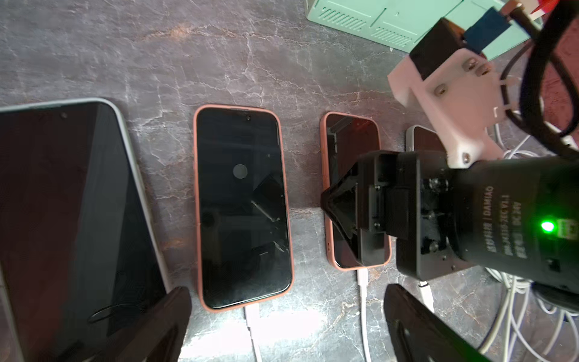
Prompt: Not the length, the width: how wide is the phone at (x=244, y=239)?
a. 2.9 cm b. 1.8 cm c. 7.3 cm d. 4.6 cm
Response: c

